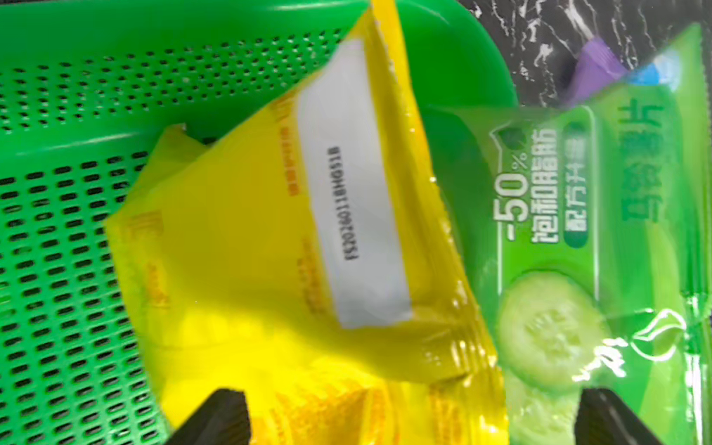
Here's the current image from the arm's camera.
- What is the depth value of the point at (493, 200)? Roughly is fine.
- 17 centimeters, roughly.
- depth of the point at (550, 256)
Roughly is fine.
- Maybe 16 centimeters.
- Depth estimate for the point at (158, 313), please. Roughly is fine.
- 16 centimeters or so.
